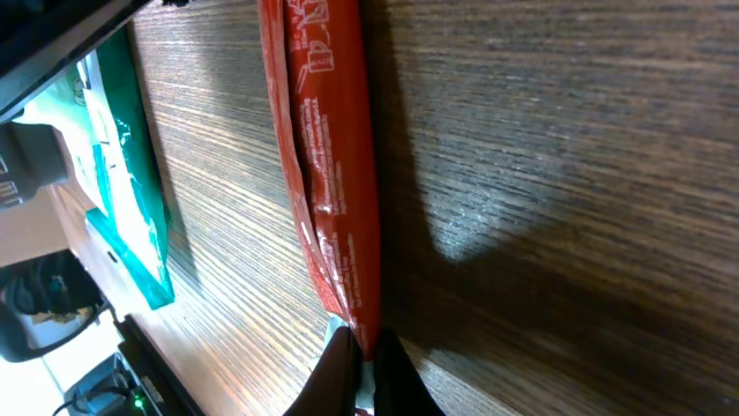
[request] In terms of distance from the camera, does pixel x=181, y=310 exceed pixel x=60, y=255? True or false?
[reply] False
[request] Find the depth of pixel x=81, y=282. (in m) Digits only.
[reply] 1.343
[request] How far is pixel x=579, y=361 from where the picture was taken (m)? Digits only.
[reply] 0.066
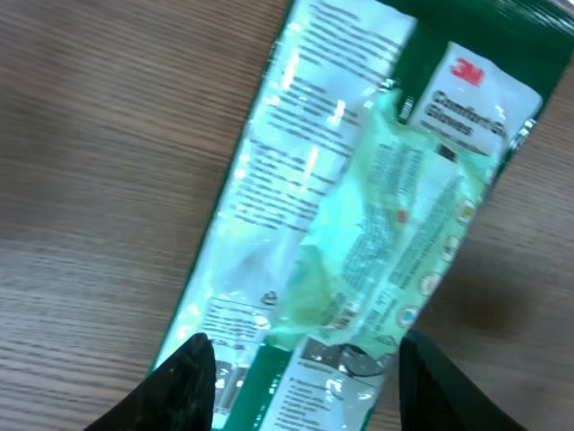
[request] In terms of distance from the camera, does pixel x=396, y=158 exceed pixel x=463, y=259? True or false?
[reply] False
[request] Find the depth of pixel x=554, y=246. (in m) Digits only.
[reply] 0.226
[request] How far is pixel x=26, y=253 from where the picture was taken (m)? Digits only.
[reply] 0.199
